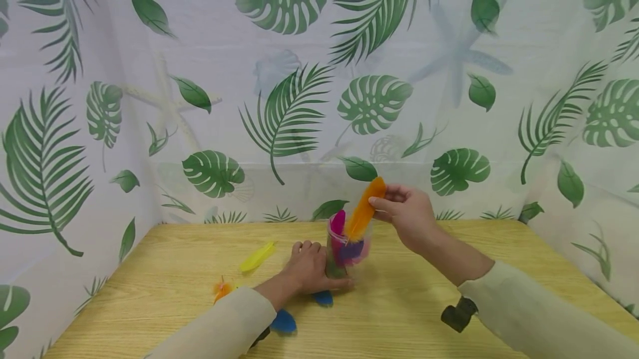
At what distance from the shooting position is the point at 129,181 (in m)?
0.58

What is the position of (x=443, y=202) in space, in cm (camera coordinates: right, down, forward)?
(34.8, 6.9, 67.7)

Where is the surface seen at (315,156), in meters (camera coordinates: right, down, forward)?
(0.011, -0.057, 0.592)

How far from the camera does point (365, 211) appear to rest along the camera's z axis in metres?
0.42

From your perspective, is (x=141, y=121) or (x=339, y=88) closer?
(x=339, y=88)

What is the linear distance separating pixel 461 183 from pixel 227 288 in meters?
0.60

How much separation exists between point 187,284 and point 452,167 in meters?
0.66

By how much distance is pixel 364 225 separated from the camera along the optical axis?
0.42 m

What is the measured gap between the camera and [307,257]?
1.646ft

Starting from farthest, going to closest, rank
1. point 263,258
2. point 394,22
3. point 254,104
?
point 263,258 > point 254,104 > point 394,22

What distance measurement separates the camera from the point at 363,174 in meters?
0.61

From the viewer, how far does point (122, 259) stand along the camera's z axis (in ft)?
1.92

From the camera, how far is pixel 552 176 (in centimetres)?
60.3

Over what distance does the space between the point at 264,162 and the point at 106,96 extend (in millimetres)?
336

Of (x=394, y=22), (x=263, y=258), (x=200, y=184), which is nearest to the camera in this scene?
(x=394, y=22)

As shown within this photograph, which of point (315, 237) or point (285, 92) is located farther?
point (315, 237)

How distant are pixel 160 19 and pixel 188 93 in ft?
0.46

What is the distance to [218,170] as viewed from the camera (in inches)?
24.51

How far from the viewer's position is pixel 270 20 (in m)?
0.45

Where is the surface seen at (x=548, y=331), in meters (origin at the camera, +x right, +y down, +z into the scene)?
(0.232, 0.166, 0.253)

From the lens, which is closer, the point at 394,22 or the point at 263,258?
the point at 394,22

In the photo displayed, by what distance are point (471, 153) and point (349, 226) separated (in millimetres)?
388

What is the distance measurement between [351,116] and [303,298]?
415mm
